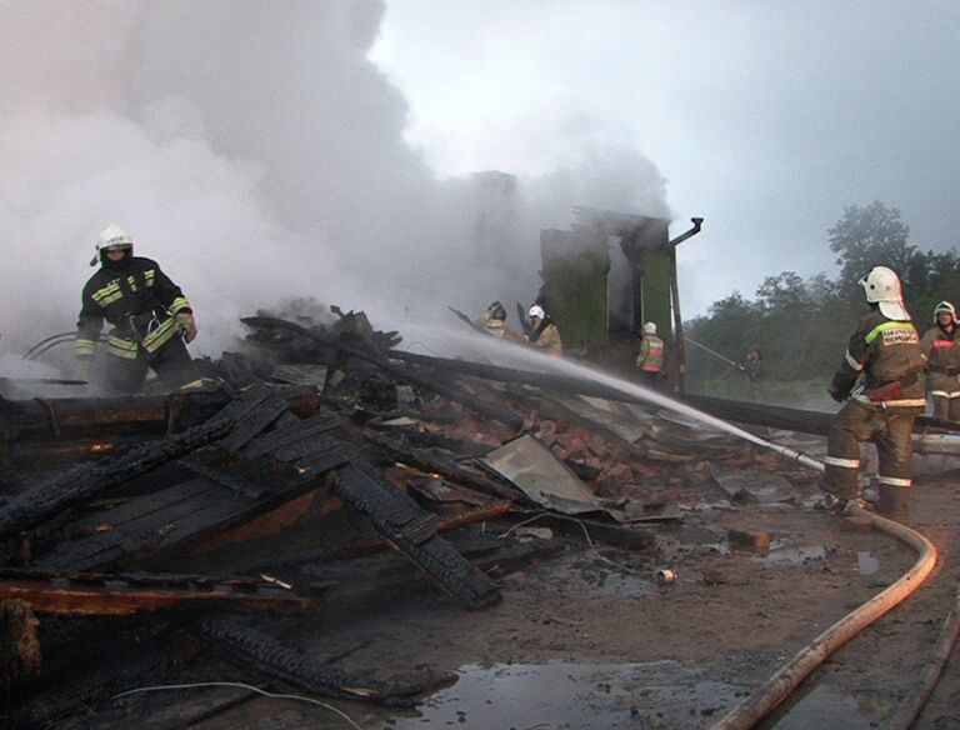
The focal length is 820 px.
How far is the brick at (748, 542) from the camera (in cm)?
512.1
